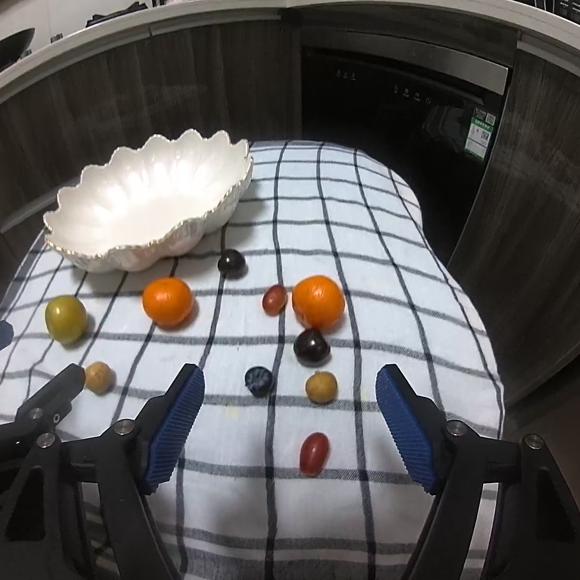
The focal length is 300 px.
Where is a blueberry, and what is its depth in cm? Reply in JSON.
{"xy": [258, 380], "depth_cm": 20.3}
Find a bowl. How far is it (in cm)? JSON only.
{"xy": [146, 206], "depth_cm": 37.9}
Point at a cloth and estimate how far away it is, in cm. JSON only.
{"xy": [381, 254], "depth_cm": 29.7}
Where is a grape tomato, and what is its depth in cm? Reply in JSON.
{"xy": [314, 453], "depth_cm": 16.6}
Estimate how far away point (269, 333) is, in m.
0.246
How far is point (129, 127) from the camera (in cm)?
60.6
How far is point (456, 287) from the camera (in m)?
0.269
